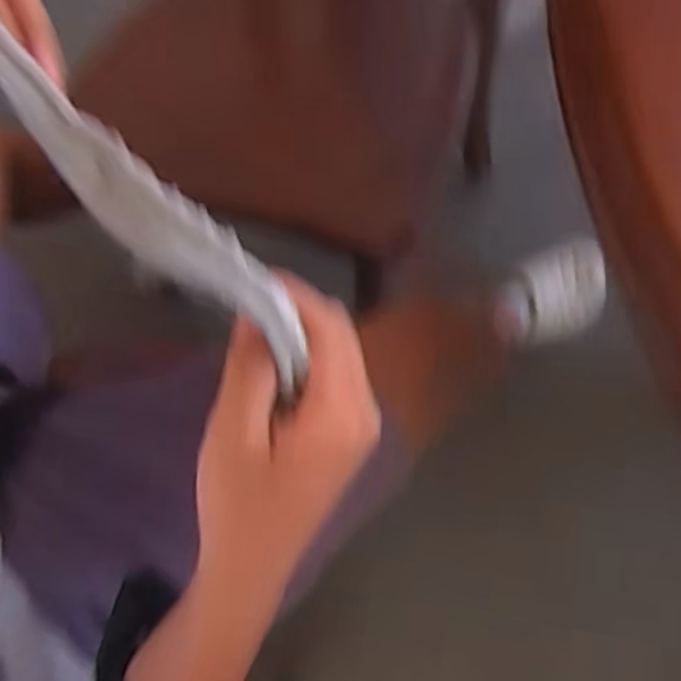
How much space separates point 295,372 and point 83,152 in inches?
5.49

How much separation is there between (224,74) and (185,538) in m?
0.77

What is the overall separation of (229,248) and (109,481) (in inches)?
10.80

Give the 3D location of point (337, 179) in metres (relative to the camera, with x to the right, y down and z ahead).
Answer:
(-0.004, -0.249, 1.124)

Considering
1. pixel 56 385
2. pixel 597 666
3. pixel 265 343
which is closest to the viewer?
pixel 265 343

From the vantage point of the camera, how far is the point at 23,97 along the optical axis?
1.077 feet

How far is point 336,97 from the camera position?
3.474 ft

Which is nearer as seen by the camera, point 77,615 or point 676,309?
point 676,309

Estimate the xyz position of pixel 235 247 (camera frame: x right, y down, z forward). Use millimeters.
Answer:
(-43, -38, 300)

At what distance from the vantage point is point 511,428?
602mm

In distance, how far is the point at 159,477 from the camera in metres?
0.51

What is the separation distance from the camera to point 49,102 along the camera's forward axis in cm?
32.5

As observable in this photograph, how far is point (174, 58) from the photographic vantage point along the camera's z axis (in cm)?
106.0

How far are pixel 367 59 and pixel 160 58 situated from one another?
30.2cm

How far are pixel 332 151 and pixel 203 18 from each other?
0.827 ft

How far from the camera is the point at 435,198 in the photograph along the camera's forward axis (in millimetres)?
1125

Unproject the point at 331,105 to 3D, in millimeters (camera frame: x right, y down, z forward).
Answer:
(-13, -343, 1064)

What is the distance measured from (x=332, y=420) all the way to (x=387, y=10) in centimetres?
84.0

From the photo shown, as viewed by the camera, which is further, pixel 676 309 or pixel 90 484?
pixel 90 484

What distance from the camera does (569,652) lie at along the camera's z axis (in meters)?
1.30

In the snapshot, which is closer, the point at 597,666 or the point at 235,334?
the point at 235,334

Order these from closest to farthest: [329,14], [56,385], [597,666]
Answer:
[56,385] < [329,14] < [597,666]

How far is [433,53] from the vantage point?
1.01 metres
